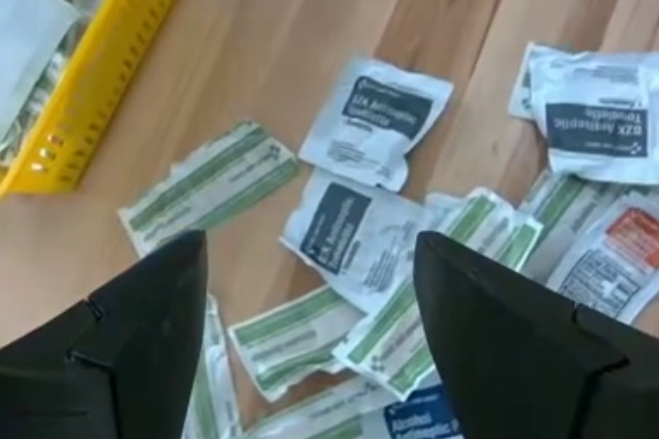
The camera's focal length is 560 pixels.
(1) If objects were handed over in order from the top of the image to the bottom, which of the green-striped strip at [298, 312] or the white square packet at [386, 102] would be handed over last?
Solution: the green-striped strip
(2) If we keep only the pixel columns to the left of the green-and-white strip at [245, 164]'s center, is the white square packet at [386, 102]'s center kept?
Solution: no
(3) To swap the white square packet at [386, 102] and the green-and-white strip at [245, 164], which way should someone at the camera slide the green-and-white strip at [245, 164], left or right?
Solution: right
